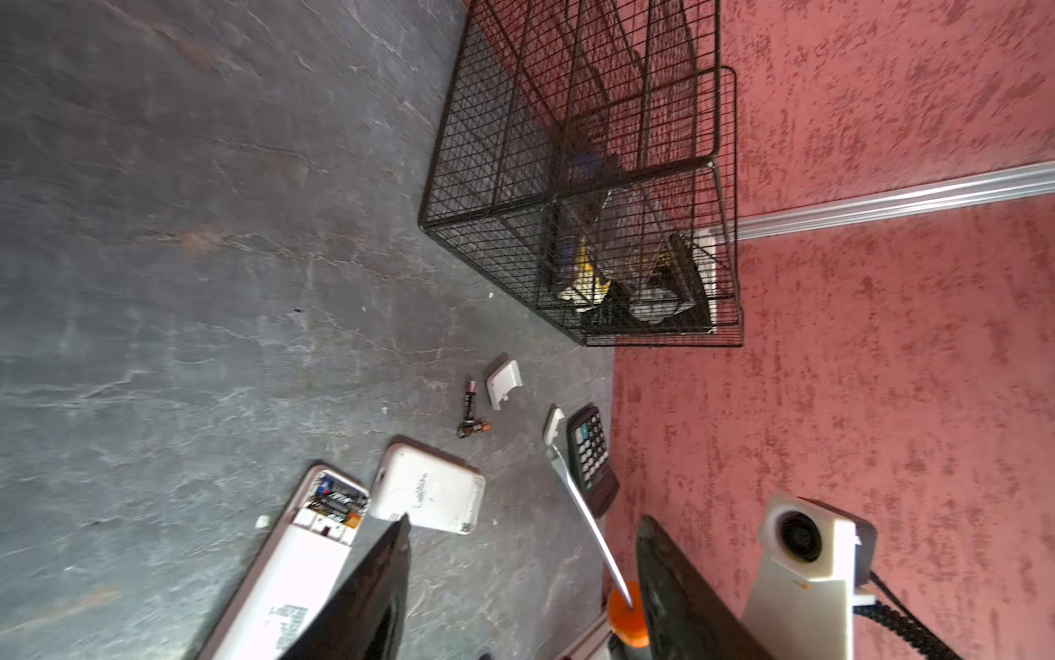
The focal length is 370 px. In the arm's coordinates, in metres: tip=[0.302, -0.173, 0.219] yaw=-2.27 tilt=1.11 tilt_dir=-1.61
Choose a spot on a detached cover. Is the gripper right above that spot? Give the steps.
Detached cover: at (506, 383)
Going straight down, the gripper lands at: (196, 453)
Error right in the picture ≈ 0.295 m
Error up in the picture ≈ 0.030 m
Picture right, in the arm's axes = (cos(yaw), sin(yaw)) = (cos(-2.27), sin(-2.27)) = (-0.644, -0.765)
Picture up, in the arm's axes = (-sin(yaw), cos(yaw)) = (0.765, -0.644)
Move = error right × picture right + error up × picture up = 0.295 × (-0.644, -0.765) + 0.030 × (0.765, -0.644) = (-0.167, -0.245) m
Target = tip + move = (0.302, -0.173) + (-0.167, -0.245) = (0.135, -0.418) m
Distance to move = √((-0.167)² + (-0.245)²) = 0.297 m
Lined up (within 0.02 m)? 0.297 ≥ 0.02, so no
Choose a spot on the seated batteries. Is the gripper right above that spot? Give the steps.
Seated batteries: at (336, 501)
Going straight down, the gripper lands at: (196, 453)
Error right in the picture ≈ 0.077 m
Error up in the picture ≈ -0.042 m
Picture right, in the arm's axes = (cos(yaw), sin(yaw)) = (cos(-2.27), sin(-2.27)) = (-0.644, -0.765)
Picture up, in the arm's axes = (-sin(yaw), cos(yaw)) = (0.765, -0.644)
Move = error right × picture right + error up × picture up = 0.077 × (-0.644, -0.765) + (-0.042) × (0.765, -0.644) = (-0.082, -0.032) m
Target = tip + move = (0.302, -0.173) + (-0.082, -0.032) = (0.220, -0.205) m
Distance to move = √((-0.082)² + (-0.032)²) = 0.088 m
Lined up (within 0.02 m)? 0.088 ≥ 0.02, so no
